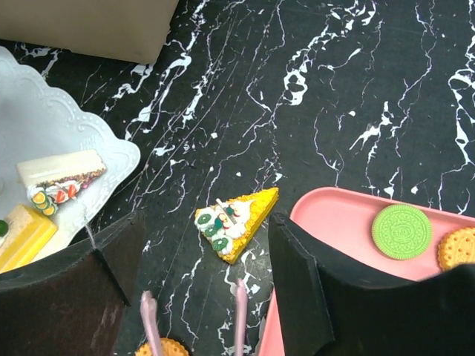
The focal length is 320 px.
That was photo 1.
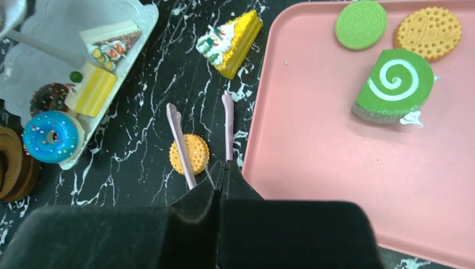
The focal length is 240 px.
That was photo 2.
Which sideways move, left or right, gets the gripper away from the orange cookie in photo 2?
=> left
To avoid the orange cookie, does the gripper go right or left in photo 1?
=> left
